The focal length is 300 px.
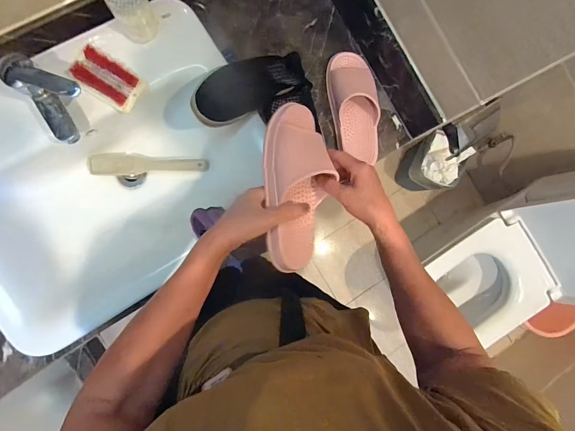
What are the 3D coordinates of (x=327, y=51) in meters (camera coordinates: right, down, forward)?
(0.082, -0.339, 0.627)

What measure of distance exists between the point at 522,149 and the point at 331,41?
76.3 cm

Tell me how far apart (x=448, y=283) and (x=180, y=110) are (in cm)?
100.5

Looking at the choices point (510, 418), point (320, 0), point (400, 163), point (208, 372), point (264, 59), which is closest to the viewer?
point (510, 418)

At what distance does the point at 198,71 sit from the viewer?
0.515 metres

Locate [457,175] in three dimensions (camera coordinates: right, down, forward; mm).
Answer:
(576, -137, 1033)

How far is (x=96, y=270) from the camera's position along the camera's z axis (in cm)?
49.7

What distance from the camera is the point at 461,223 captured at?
120.2cm

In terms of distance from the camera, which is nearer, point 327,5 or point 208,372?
point 208,372

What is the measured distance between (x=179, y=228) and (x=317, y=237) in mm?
719

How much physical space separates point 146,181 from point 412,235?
1053 mm

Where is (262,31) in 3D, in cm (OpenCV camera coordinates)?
(-5.0, -36.1, 59.7)

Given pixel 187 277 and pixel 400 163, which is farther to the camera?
pixel 400 163

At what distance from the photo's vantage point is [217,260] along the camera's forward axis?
1.203 feet

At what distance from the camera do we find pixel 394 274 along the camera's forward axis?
41.5 cm

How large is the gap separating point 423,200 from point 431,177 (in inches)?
8.13

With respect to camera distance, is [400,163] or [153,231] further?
[400,163]

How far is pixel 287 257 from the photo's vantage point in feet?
1.359

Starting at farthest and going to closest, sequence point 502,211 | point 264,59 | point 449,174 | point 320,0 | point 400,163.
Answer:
point 400,163, point 449,174, point 502,211, point 320,0, point 264,59

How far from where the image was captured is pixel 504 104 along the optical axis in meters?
1.014

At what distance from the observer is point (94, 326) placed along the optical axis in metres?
0.479

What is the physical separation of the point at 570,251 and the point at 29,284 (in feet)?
4.185

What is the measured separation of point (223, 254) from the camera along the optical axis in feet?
1.227
